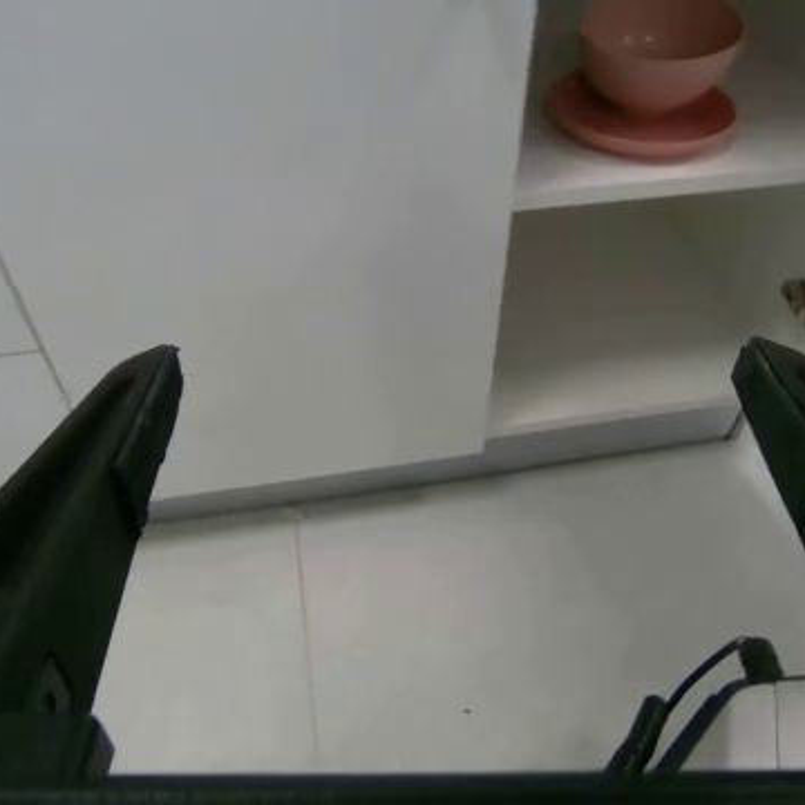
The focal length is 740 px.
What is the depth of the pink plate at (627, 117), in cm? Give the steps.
Actual span ≈ 16.2 cm
Endpoints: (549, 107), (731, 131)
Span in pixels = sqrt((731 - 549)^2 + (131 - 107)^2) = 184 px
Depth = focal length * actual span / span in pixels = 740 * 16.2 / 184 = 65.2 cm
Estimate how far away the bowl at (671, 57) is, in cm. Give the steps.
Actual span ≈ 12.9 cm
Endpoints: (584, 57), (736, 57)
Span in pixels = 736 - 584 = 152 px
Depth = focal length * actual span / span in pixels = 740 * 12.9 / 152 = 62.8 cm
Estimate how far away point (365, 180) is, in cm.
55.9
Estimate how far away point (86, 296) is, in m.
0.58
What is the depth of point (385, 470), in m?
0.89
